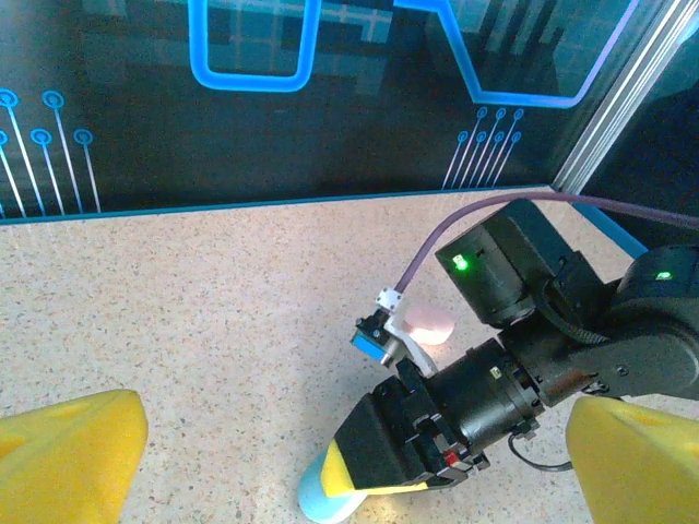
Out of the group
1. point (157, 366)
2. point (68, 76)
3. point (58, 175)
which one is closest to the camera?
point (157, 366)

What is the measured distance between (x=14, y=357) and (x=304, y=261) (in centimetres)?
28.1

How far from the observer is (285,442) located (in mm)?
340

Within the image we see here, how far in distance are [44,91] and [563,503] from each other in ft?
1.958

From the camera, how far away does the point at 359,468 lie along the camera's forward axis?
26.1 centimetres

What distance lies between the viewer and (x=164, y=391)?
35.0cm

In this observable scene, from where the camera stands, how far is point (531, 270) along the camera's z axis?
0.249 meters

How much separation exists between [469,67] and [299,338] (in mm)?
423

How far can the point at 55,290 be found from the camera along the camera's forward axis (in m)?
0.399

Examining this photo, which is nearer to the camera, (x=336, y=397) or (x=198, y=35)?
(x=336, y=397)

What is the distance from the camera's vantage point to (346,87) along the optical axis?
20.49 inches

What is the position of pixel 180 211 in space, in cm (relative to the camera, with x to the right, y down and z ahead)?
(-20.7, -6.1, 52.0)

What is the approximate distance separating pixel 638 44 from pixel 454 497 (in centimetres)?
70.3

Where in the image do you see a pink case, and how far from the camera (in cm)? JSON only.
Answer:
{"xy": [428, 323], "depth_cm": 43.2}

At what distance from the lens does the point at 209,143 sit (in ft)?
1.648

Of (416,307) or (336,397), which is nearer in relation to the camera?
(336,397)

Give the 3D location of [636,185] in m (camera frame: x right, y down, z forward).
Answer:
(0.483, -0.129, 0.709)

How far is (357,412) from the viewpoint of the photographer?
27.7 centimetres
